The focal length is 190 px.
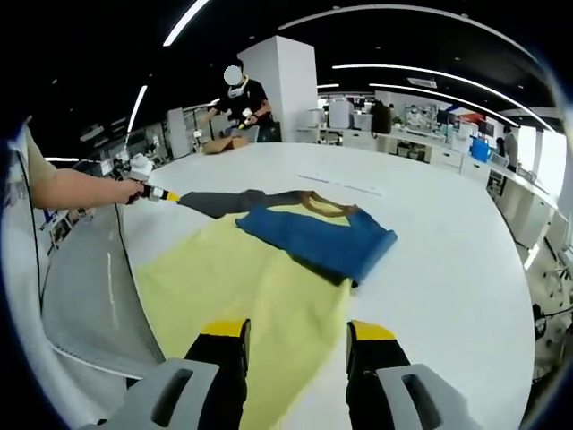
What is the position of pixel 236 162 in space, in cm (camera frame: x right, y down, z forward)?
(-29.5, -35.8, 90.6)

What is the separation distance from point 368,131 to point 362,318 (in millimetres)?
2431

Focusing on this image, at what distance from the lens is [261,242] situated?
335 millimetres

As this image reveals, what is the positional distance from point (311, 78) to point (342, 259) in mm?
3603

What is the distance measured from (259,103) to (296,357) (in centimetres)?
183.6

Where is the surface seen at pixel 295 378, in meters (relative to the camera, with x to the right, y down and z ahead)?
(0.001, 0.146, 0.148)

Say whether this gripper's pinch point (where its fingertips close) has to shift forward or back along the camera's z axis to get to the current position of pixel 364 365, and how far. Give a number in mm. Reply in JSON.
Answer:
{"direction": "back", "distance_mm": 68}

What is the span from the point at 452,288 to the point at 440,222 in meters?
0.21

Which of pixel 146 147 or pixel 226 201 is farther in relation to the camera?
pixel 146 147

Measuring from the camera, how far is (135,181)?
1.242ft

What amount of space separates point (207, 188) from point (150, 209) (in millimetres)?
234

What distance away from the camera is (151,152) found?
4.15 metres

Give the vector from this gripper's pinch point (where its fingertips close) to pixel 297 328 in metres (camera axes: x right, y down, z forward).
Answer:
(-0.007, 0.055, 0.070)

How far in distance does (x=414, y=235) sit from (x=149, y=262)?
542 mm

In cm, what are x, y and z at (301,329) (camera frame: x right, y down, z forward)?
(0.9, 11.1, 19.7)

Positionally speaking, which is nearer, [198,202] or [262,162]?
[198,202]

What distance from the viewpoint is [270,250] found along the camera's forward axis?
0.31 metres

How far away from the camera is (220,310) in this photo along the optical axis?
0.727ft

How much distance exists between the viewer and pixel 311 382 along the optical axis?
0.14 meters

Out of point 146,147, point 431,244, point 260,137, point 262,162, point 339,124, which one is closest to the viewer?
point 431,244

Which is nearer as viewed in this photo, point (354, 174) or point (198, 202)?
point (198, 202)

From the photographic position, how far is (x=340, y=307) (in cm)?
20.8

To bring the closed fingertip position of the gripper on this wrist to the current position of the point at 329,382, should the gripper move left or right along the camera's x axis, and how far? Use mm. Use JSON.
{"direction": "right", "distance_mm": 24}

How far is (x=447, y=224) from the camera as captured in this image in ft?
1.12

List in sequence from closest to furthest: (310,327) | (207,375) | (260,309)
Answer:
(207,375), (310,327), (260,309)

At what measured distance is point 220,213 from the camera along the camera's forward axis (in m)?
0.45

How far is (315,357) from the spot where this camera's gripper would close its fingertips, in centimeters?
8.6
